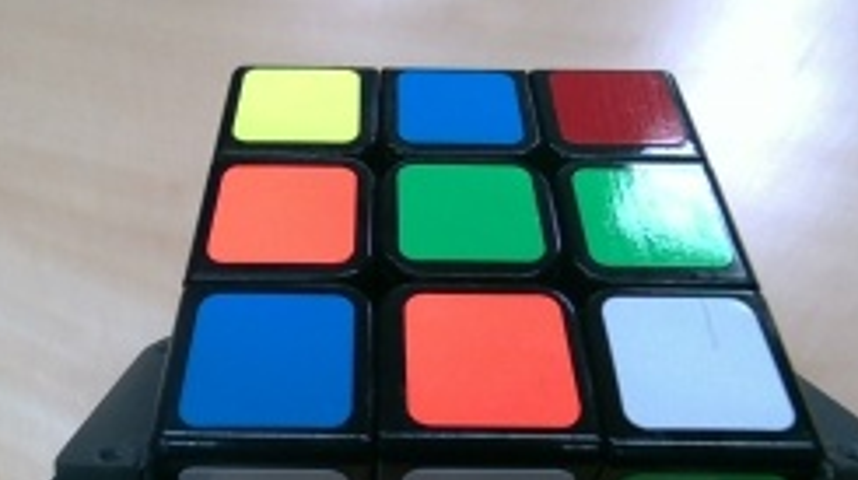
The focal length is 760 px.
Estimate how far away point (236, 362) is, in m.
0.073
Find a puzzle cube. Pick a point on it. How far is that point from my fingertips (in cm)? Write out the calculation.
Where the fingertips would meet: at (442, 391), depth ≈ 11.2 cm
Puzzle cube: at (467, 348), depth ≈ 7.4 cm
Ahead = object depth - fingertip depth = 7.4 - 11.2 = -3.8 cm
Right of the fingertips ≈ -0.1 cm
Down from the fingertips ≈ -0.7 cm
Distance = sqrt(ahead^2 + right^2 + down^2) = sqrt((-3.8)^2 + (-0.1)^2 + (-0.7)^2) = 3.9 cm
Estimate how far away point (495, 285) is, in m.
0.079
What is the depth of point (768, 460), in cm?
6.9
